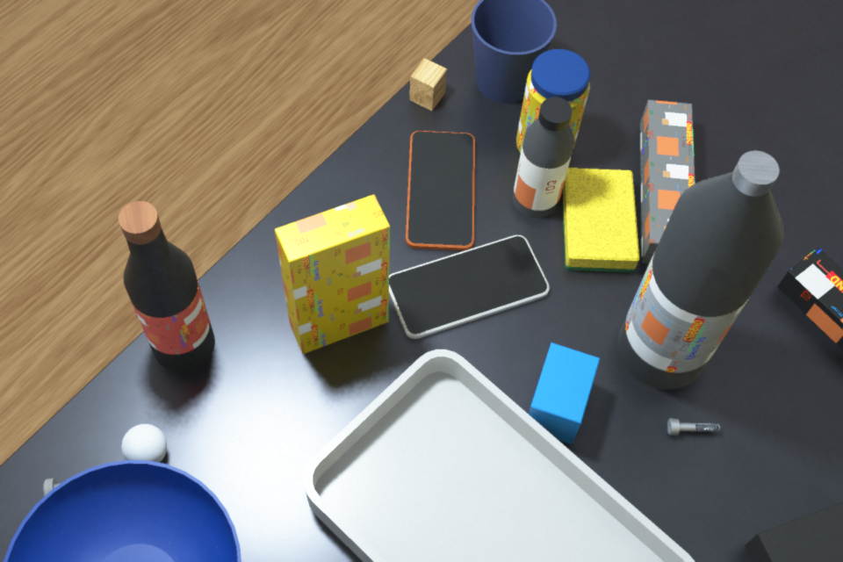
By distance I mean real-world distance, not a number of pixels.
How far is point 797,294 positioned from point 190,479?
61.3 centimetres

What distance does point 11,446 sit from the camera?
72.53 inches

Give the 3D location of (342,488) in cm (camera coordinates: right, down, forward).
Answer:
(-7.2, 18.8, 99.2)

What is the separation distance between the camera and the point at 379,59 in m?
2.270

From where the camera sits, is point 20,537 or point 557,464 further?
point 557,464

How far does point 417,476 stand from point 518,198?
31.2 centimetres

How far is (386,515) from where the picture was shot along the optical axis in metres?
0.981

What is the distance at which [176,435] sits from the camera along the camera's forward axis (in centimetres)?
101.4

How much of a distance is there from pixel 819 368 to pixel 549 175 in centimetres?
32.5

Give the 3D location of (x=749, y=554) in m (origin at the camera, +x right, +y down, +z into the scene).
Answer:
(0.293, 0.244, 0.978)

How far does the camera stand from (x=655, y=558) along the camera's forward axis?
3.186ft

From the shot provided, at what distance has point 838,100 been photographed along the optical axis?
4.036 feet

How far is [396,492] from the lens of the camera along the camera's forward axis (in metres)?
0.992

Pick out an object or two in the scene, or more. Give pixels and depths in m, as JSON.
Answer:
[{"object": "ball", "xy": [144, 443], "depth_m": 0.968}, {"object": "phone", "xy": [466, 286], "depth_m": 1.090}]

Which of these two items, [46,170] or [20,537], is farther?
[46,170]

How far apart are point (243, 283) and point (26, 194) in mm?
1156

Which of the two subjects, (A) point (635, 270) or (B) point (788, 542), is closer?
(B) point (788, 542)

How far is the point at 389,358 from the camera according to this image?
1.059 metres
